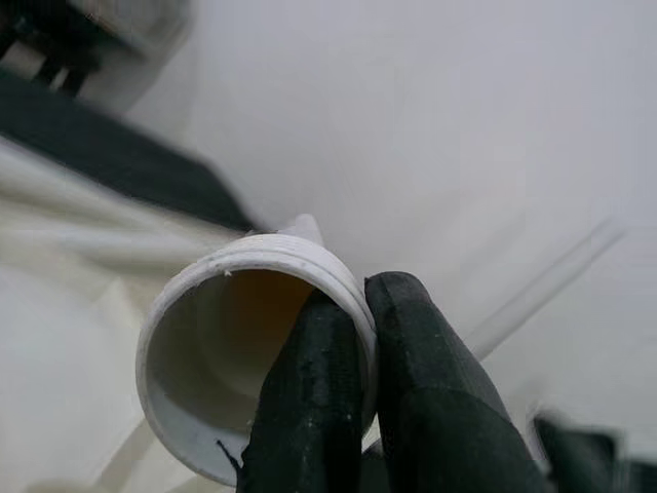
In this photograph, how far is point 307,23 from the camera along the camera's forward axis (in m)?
0.890

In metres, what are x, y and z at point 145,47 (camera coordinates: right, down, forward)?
(-0.449, -0.490, 1.005)

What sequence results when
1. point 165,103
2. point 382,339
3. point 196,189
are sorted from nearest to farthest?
point 382,339 < point 196,189 < point 165,103

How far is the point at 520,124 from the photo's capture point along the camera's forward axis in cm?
82.5

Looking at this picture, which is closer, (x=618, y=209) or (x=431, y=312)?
(x=431, y=312)

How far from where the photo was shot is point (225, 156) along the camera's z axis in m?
0.929

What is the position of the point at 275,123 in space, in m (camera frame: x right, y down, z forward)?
(-0.118, -0.271, 0.900)

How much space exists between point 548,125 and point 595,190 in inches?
6.23

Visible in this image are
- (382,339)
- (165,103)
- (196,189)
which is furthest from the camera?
(165,103)

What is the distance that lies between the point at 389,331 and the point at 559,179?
2.916 feet

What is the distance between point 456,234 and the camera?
83.5 cm

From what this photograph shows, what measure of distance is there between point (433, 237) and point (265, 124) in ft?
1.420

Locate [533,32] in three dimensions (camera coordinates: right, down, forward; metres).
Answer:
(0.406, -0.435, 0.824)

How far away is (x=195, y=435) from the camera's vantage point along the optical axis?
83 mm

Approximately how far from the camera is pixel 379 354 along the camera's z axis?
0.244ft

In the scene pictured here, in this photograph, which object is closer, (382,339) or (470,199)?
(382,339)

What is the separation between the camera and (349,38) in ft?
2.841

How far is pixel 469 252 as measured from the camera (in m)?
0.833

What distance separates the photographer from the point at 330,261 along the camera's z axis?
83 millimetres

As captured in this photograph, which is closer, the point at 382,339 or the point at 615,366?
the point at 382,339

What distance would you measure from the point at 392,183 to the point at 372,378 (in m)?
0.797

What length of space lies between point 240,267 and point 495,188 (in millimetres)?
838

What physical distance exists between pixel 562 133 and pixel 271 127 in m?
0.595
